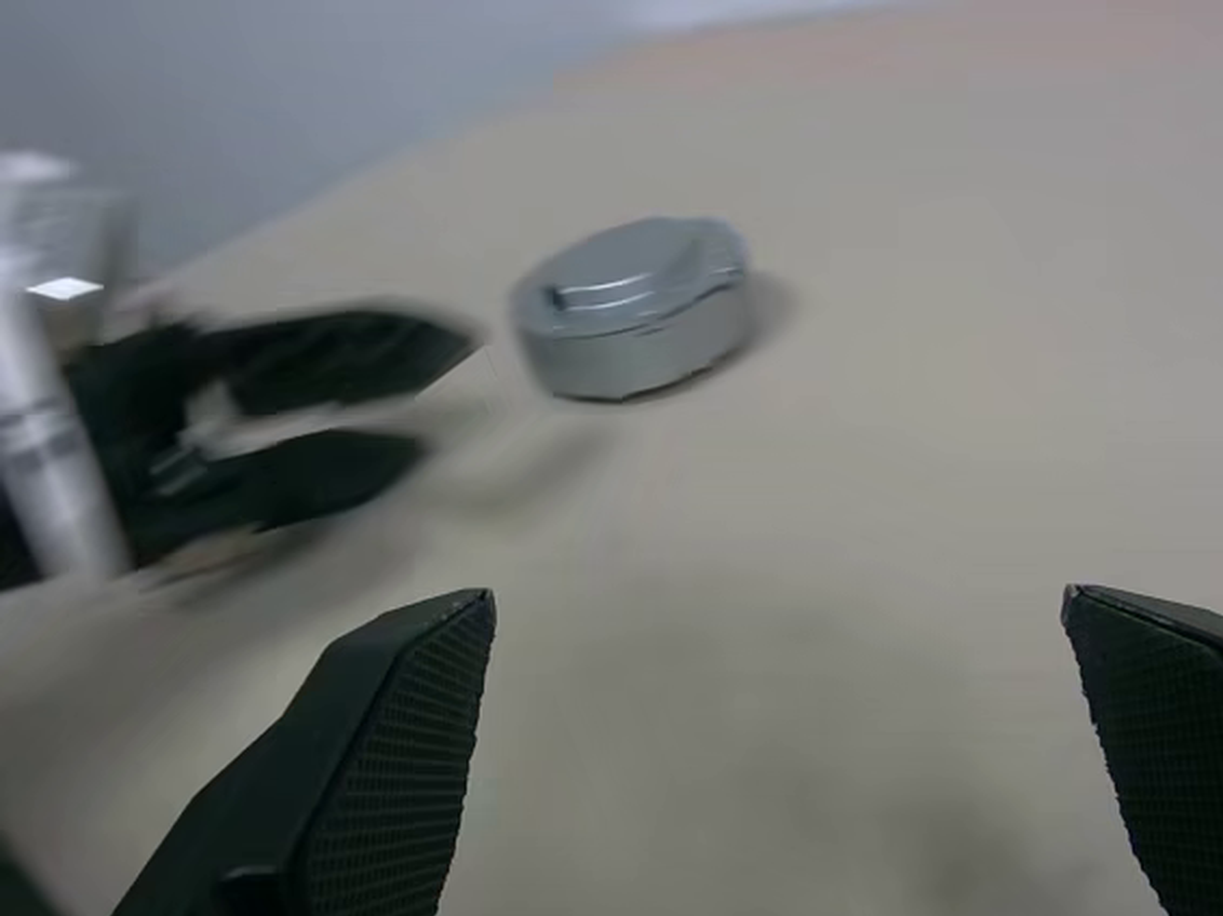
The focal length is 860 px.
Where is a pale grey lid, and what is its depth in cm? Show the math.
Pixel: (640, 271)
Endpoints: (515, 313), (737, 239)
Size in the image = sqrt((737 - 515)^2 + (313 - 239)^2) = 234 px
Physical size ≈ 8.6 cm
Distance from the camera = focal length * physical size / size in the image = 860 * 8.6 / 234 = 31.6 cm
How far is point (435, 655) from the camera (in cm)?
8.3
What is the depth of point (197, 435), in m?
0.240
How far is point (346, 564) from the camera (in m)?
0.271
